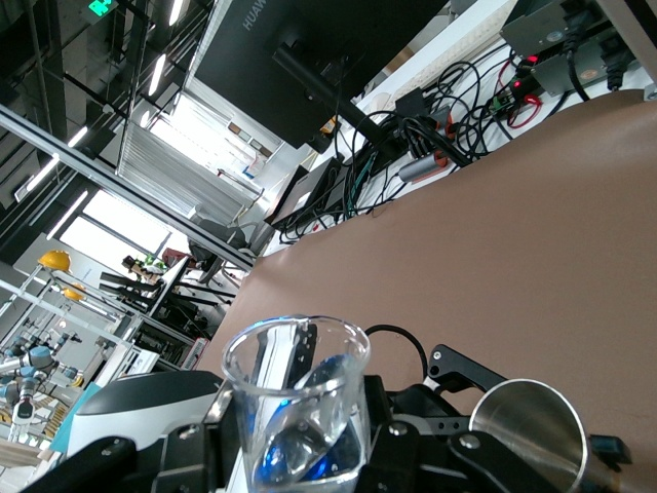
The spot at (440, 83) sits 89.4 cm from the camera.
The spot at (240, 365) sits 15.2 cm from the camera.
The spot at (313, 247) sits 94.1 cm from the camera.
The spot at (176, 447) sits 10.8 cm from the camera.
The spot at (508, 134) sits 55.4 cm from the camera.
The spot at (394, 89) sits 117.5 cm from the camera.
